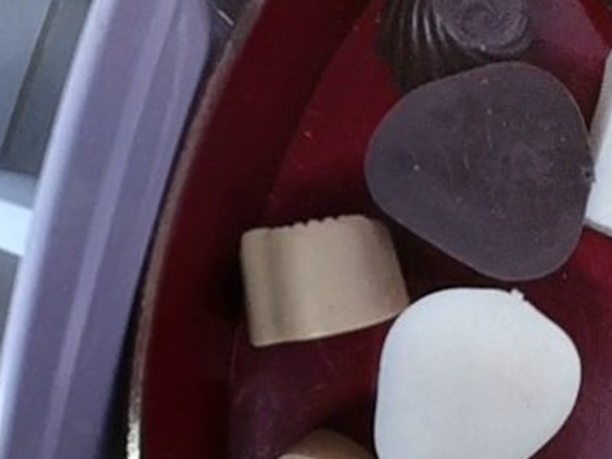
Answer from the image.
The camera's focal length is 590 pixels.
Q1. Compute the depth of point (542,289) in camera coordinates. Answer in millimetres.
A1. Approximately 94 millimetres.

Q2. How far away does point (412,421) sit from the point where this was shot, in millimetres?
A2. Approximately 77 millimetres.

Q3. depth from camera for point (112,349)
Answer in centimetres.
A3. Approximately 7.5 centimetres.

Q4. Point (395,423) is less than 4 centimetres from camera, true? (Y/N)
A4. N.

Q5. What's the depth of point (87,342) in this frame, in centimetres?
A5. Approximately 6.6 centimetres.

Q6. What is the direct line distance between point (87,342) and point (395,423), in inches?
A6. Approximately 1.7 inches.

